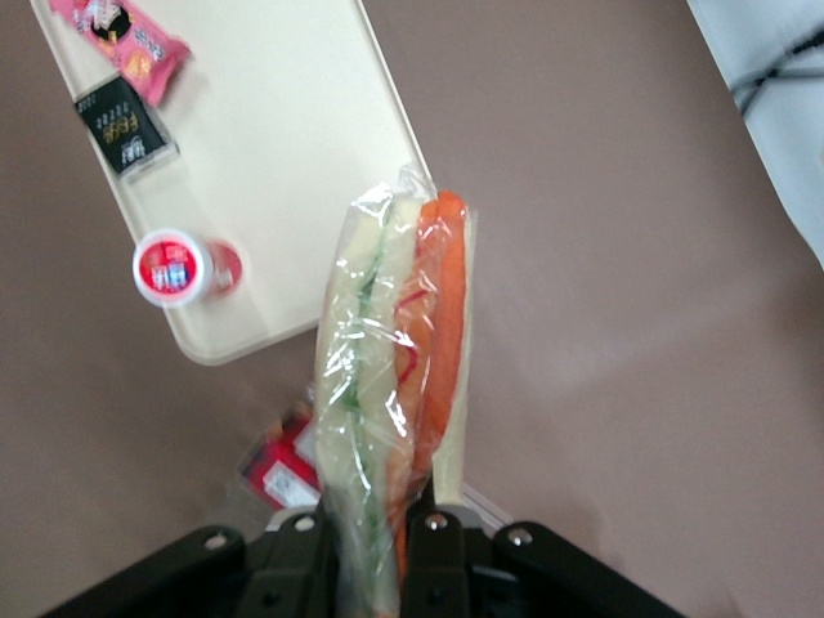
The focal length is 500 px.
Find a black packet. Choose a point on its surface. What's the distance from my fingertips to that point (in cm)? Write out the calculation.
Where the fingertips would meet: at (386, 480), depth ~ 15.5 cm
Black packet: at (122, 125), depth ~ 41.2 cm
Forward = object depth - fingertip depth = 41.2 - 15.5 = 25.7 cm
Right of the fingertips ~ -23.8 cm
Down from the fingertips ~ -20.8 cm
Distance = sqrt(forward**2 + right**2 + down**2) = sqrt(25.7**2 + (-23.8)**2 + (-20.8)**2) = 40.7 cm
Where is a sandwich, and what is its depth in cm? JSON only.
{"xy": [393, 386], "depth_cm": 13.5}
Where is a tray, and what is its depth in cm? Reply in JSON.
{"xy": [290, 168], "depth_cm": 43.9}
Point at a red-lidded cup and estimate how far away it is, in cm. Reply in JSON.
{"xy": [171, 268], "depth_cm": 36.7}
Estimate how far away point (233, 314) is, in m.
0.451
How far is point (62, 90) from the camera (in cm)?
43.8
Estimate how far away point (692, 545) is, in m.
0.462
